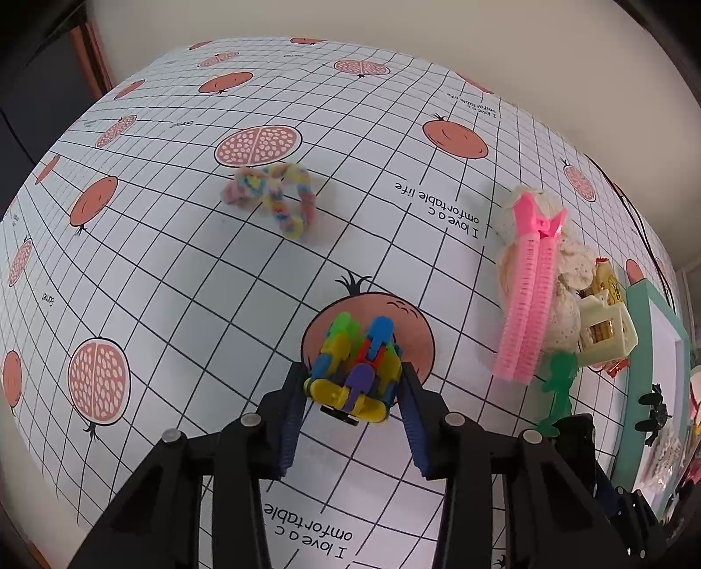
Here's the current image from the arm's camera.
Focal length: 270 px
Measured from the camera, the pomegranate-print gridded tablecloth located at <175, 272> is 14.1 centimeters away.
The depth at the fuzzy pastel pipe-cleaner twist located at <274, 197> is 12.2 centimeters.
The distance from the camera to the multicoloured plastic block toy located at <355, 372> is 9.6 centimeters.
The z-distance from the camera to point <498, 353> is 12.7 centimeters.
Measured from the camera, point <253, 110> is 20.2 centimeters away.
In terms of distance to the camera, between point <122, 255> and point <346, 461> the larger belongs to point <122, 255>.
